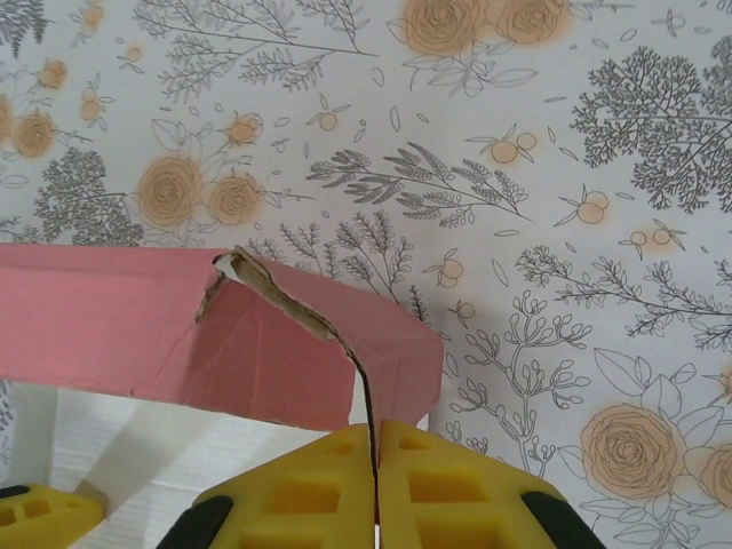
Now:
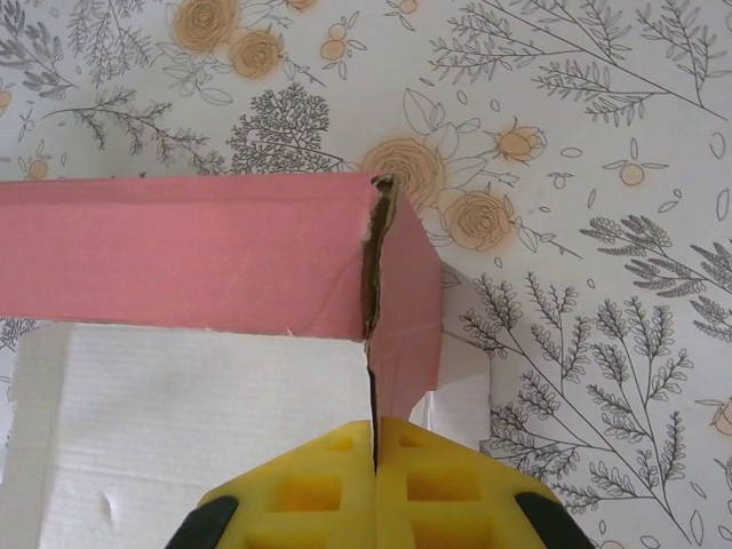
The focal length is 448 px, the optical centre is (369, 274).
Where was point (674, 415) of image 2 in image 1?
[412, 289]
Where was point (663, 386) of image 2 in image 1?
[398, 270]
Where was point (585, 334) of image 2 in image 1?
[333, 254]
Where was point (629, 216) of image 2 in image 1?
[336, 153]
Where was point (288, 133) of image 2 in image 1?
[78, 189]
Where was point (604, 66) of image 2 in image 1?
[284, 48]
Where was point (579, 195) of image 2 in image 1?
[297, 151]
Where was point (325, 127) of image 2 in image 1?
[104, 173]
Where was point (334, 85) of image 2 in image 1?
[100, 137]
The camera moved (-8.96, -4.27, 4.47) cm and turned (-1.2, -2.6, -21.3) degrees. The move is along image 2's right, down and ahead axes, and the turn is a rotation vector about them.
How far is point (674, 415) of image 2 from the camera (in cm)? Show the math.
In image 1: (412, 289)
Lens distortion: small
Corrected for the turn = (412, 289) rotated by (1.2, 2.6, 21.3) degrees = (425, 298)
Shift in x = 425 - 674 = -249 px
Pixels from centre = 425 - 369 = 56 px
Depth = (focal length * move right - pixels from centre * move ahead) / shift = (448 * (-8.96) - 56 * 4.47) / (-249) = (-4014.08 - 250.32) / (-249) = -4264.4 / (-249) = 17.1 cm
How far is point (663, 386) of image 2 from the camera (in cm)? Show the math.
In image 1: (398, 270)
Lens distortion: small
Corrected for the turn = (398, 270) rotated by (1.2, 2.6, 21.3) degrees = (419, 275)
Shift in x = 419 - 663 = -244 px
Pixels from centre = 419 - 369 = 50 px
Depth = (focal length * move right - pixels from centre * move ahead) / shift = (448 * (-8.96) - 50 * 4.47) / (-244) = (-4014.08 - 223.5) / (-244) = -4237.58 / (-244) = 17.4 cm
